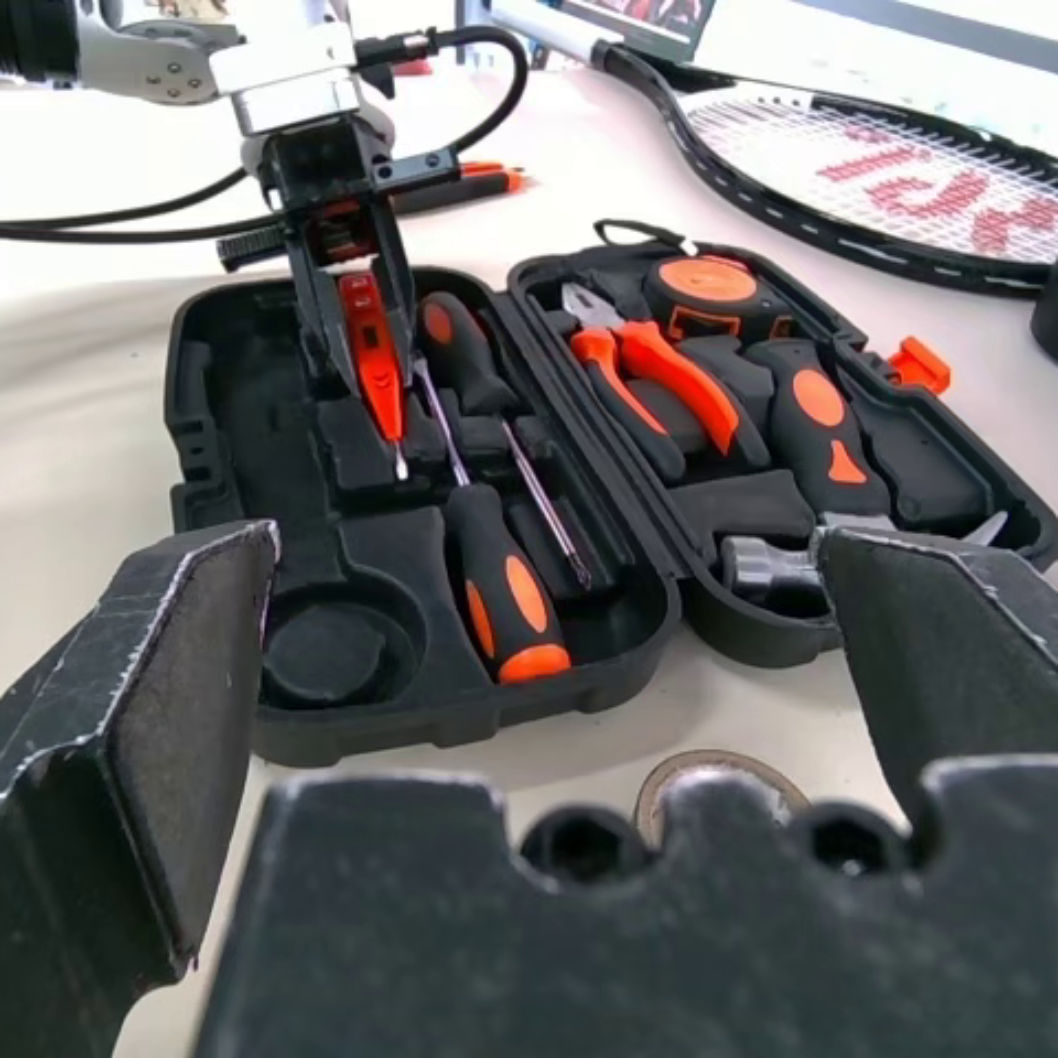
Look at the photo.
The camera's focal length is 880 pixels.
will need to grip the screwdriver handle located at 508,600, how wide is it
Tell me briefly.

The screwdriver handle located at 508,600 is roughly 0.9 inches across.

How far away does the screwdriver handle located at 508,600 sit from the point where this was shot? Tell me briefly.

Looking through the camera, the screwdriver handle located at 508,600 is about 10.2 inches away.

